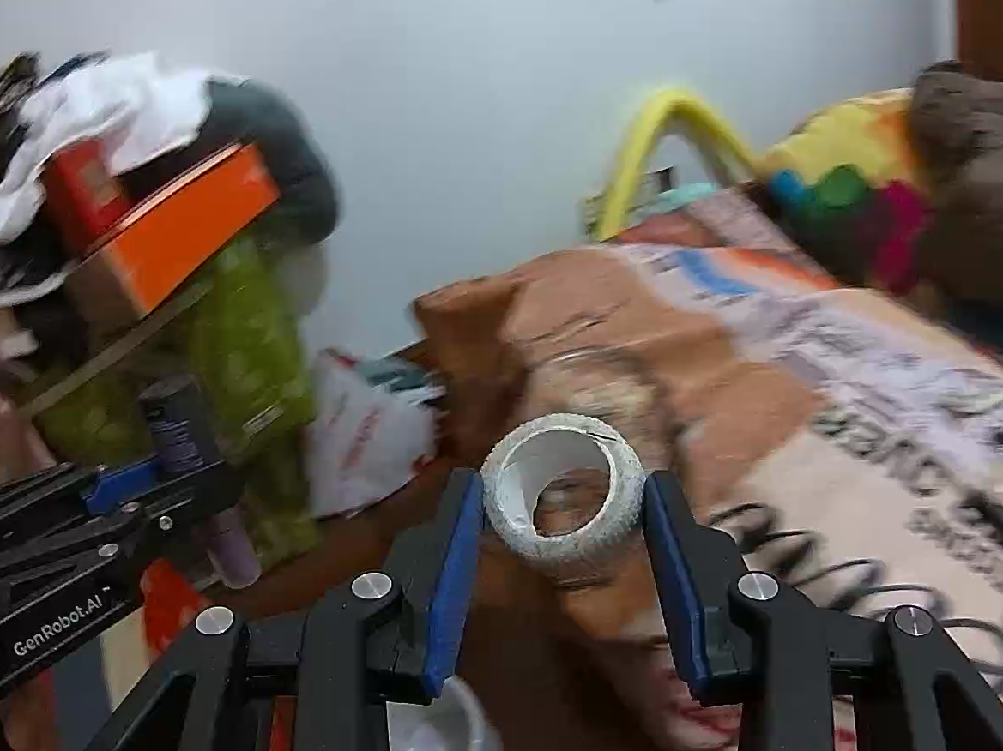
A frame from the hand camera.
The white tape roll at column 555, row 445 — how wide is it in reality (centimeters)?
about 3.8 cm
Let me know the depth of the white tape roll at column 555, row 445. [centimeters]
about 12.6 cm
